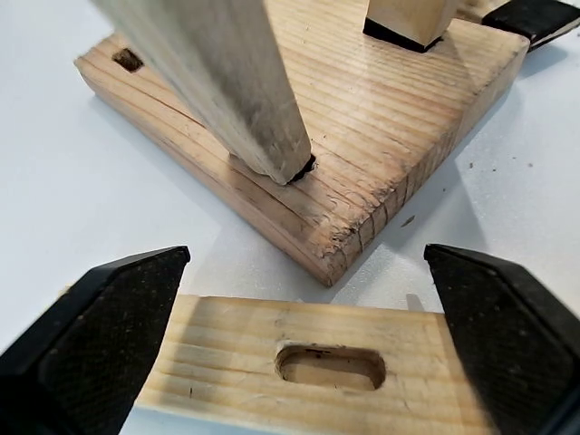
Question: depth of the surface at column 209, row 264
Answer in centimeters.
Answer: 12.7

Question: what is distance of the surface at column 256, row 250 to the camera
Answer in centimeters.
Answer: 12.6

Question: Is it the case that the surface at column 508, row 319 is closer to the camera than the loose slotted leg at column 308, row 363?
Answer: yes

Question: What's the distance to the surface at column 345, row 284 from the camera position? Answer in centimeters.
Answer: 11.5

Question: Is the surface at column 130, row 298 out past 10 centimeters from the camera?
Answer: no

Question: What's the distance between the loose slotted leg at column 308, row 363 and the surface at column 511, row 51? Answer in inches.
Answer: 6.5

